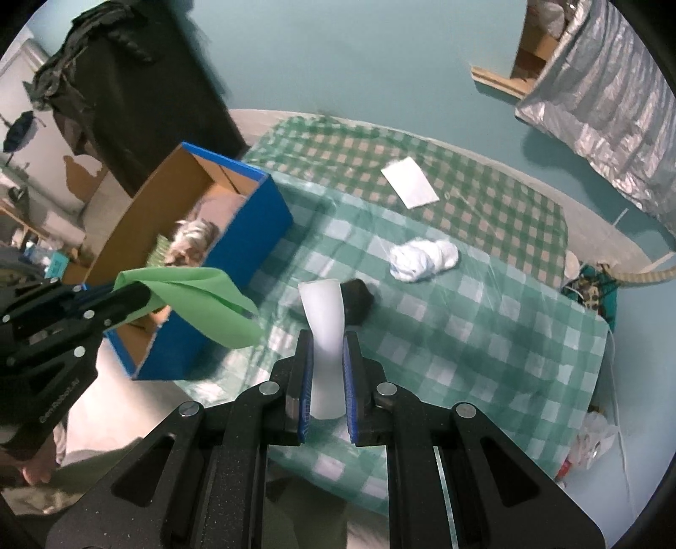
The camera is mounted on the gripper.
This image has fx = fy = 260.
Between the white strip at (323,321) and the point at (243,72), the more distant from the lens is the point at (243,72).
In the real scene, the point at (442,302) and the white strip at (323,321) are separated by 258 mm, point to point.
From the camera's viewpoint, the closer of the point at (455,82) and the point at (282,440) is the point at (282,440).
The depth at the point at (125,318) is 122 mm.
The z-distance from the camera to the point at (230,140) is 1135 mm.
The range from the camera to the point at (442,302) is 322 mm.
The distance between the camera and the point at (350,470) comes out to 265 mm.
